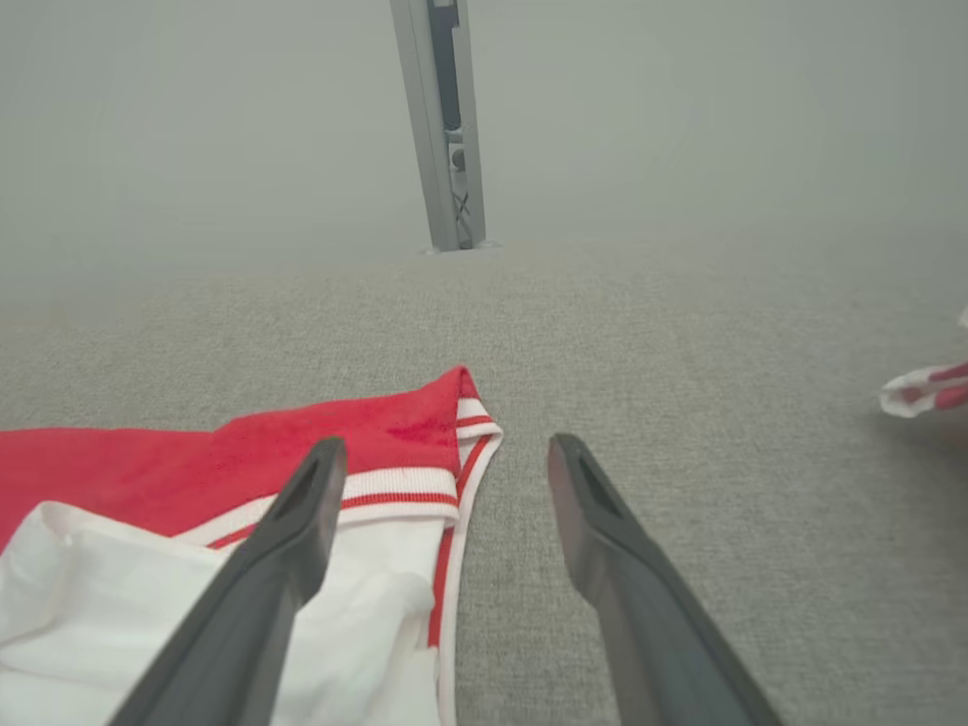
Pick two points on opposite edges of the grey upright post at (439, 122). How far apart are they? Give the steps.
Physical size ≈ 7.2 cm
Opposite edges: (411, 127), (476, 117)
Apparent size = √((476 - 411)² + (127 - 117)²) = 66 px
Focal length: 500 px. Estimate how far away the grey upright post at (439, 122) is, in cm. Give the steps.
Distance = focal length × physical size / apparent size = 500 × 7.2 / 66 = 54.5 cm
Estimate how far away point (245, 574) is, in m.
0.07
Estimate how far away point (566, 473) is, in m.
0.10
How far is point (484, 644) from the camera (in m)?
0.14
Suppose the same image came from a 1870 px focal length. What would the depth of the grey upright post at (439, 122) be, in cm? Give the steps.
Distance = focal length × physical size / apparent size = 1870 × 7.2 / 66 = 204.0 cm
